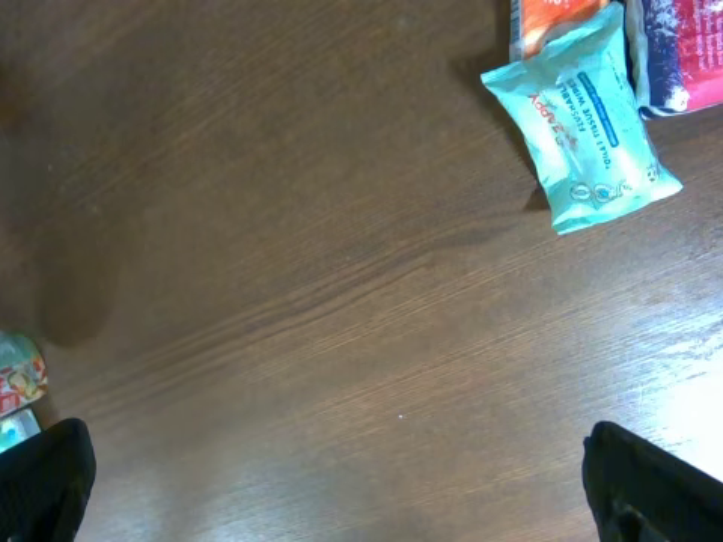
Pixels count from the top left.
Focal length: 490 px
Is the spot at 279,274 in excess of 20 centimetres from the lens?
yes
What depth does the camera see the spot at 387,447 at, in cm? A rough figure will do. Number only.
40
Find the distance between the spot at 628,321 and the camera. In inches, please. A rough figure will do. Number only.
14
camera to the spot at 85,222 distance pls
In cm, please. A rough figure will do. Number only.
41
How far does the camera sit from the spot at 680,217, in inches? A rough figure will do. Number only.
13
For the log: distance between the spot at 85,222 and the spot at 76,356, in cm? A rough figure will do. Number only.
13
